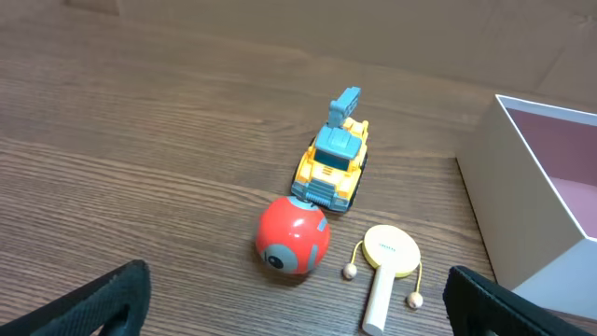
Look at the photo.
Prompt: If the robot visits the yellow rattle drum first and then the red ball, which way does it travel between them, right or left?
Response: Left

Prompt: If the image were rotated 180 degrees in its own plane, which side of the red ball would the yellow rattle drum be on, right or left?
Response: Left

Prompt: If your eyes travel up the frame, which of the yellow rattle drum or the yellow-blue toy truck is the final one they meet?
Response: The yellow-blue toy truck

